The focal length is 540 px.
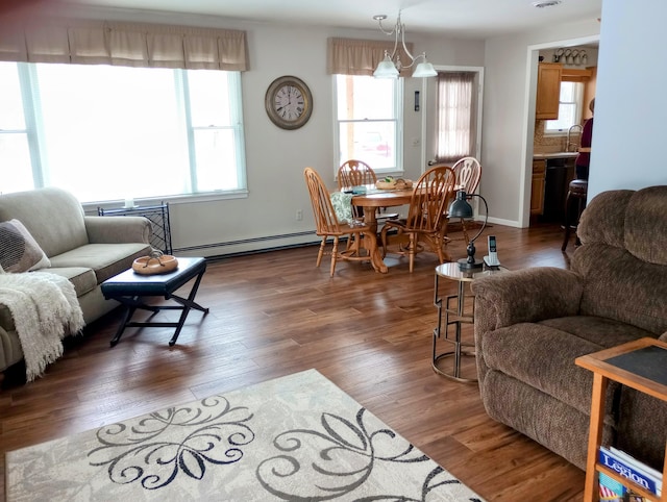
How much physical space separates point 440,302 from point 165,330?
1888mm

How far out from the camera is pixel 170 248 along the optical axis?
5.25 metres

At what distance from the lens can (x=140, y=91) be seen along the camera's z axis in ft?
16.8

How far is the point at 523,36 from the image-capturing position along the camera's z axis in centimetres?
657

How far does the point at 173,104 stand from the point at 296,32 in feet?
5.07

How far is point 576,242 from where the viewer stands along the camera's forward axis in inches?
231

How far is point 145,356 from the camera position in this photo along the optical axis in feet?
10.6

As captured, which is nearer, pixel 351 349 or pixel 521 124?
pixel 351 349

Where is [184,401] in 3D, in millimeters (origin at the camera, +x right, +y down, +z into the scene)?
(-724, 734, 2639)

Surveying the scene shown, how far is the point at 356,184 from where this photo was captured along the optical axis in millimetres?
5969

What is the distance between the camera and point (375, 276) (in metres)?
4.84

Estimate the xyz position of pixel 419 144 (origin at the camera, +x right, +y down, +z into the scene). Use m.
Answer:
(1.09, -1.35, 6.84)

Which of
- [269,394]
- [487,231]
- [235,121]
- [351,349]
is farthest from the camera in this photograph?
[487,231]

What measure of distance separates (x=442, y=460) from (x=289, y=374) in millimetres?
1043

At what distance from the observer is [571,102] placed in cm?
820

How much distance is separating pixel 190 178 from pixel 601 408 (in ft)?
15.1

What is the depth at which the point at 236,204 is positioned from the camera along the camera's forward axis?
18.9 ft

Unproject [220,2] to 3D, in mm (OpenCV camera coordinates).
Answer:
(-967, -2126, 4633)

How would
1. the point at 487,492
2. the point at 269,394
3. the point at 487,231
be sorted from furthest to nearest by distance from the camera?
the point at 487,231 > the point at 269,394 > the point at 487,492

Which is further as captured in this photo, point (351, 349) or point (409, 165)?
point (409, 165)

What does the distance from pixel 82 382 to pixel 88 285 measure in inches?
31.6

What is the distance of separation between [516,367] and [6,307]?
249 centimetres

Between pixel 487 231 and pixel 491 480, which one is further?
pixel 487 231
